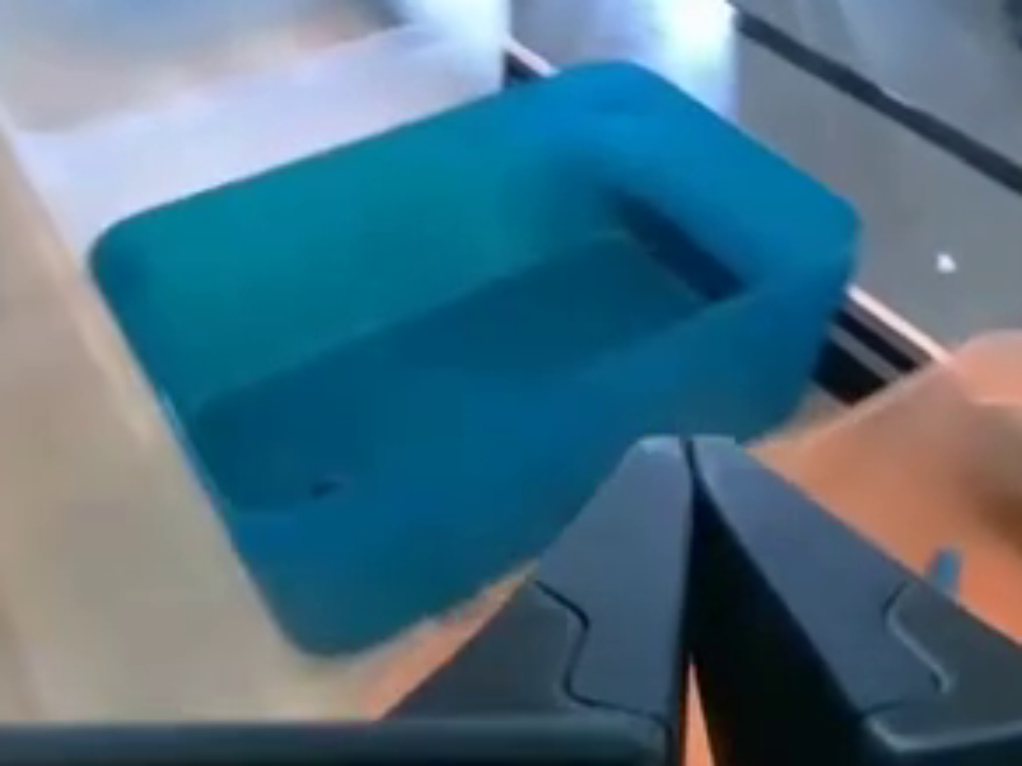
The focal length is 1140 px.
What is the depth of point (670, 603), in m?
0.072
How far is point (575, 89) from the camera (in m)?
0.377
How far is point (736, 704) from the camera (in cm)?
8.4
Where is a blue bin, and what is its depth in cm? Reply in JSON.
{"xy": [523, 285], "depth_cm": 38.7}
